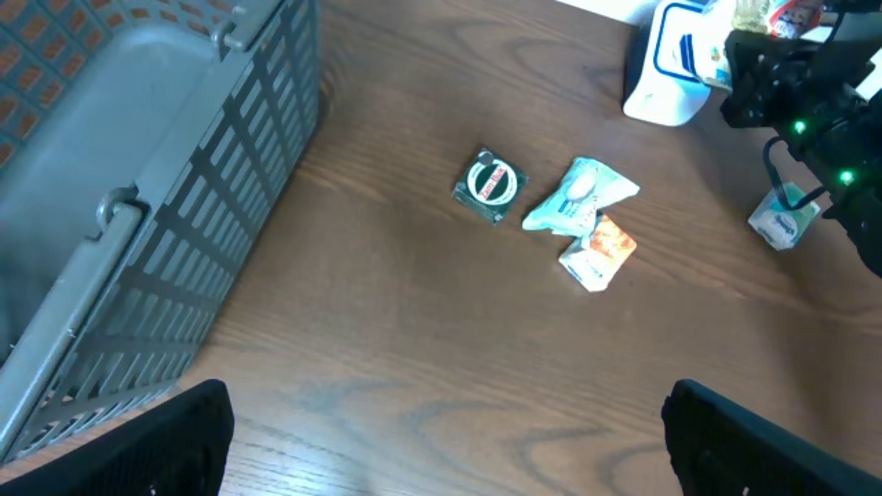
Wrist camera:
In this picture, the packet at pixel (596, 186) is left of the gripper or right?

Right.

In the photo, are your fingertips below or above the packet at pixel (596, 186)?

Below.

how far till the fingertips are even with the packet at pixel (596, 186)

About 40.4cm.

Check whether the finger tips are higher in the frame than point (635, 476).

Yes.

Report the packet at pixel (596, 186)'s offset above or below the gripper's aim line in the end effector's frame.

Down: 8.4cm.

